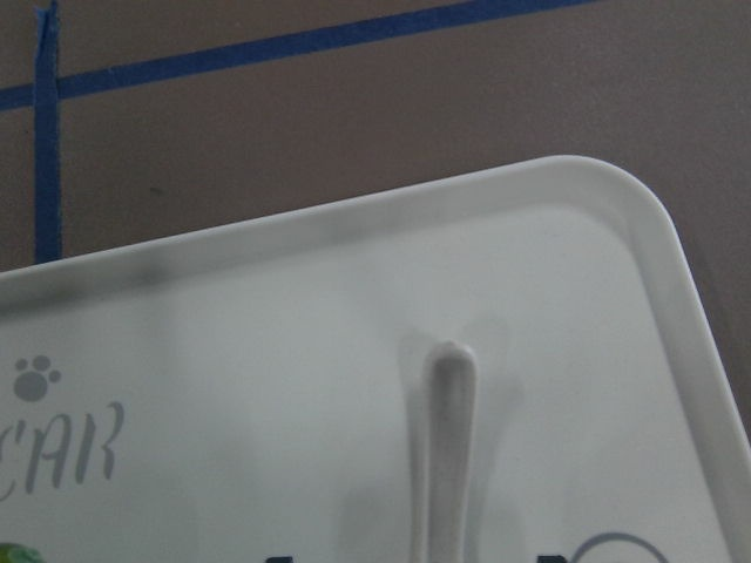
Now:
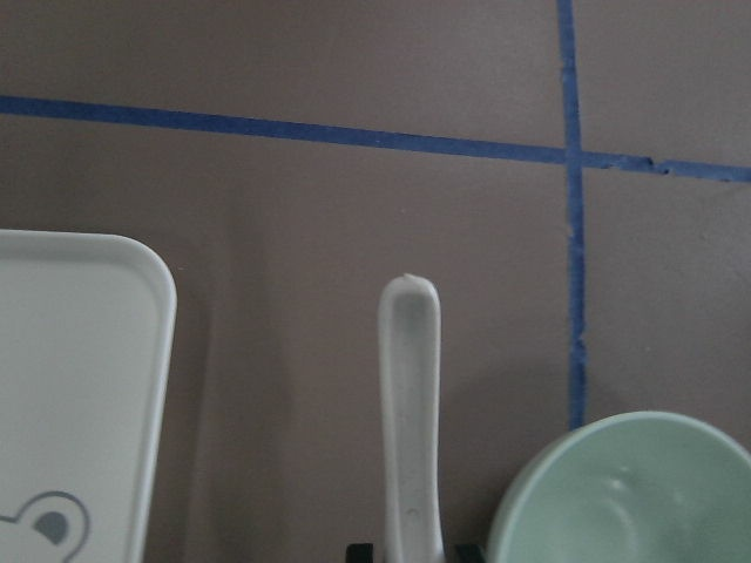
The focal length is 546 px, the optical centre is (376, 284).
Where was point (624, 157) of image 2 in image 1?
out of view
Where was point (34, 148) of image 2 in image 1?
[339, 89]
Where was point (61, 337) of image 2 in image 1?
[465, 319]
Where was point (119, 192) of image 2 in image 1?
[465, 115]
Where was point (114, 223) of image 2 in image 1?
[474, 155]
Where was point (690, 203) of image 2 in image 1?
out of view
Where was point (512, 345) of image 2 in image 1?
out of view
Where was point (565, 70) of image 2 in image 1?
out of view
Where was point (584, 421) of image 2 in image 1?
out of view
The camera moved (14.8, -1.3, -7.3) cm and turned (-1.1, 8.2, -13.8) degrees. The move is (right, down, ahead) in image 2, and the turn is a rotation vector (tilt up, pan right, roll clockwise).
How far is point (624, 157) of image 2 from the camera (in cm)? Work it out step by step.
Match in image 1: out of view, so can't triangulate
Estimated depth ≈ 32.0 cm
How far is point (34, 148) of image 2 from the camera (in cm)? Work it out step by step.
Match in image 1: (339, 89)
Lens distortion: small
With the camera's turn undone = (339, 89) rotated by (1.1, -8.2, 13.8) degrees = (310, 62)
Disparity in x = 310 − 34 = 276 px
Pixels from centre = 310 − 376 = -66 px
Depth = (focal length × move right − pixels from centre × move ahead) ÷ disparity = (546 × 14.8 − (-66) × (-7.3)) ÷ 276 = (8080.8 − 481.8) ÷ 276 = 7599 ÷ 276 = 27.5 cm
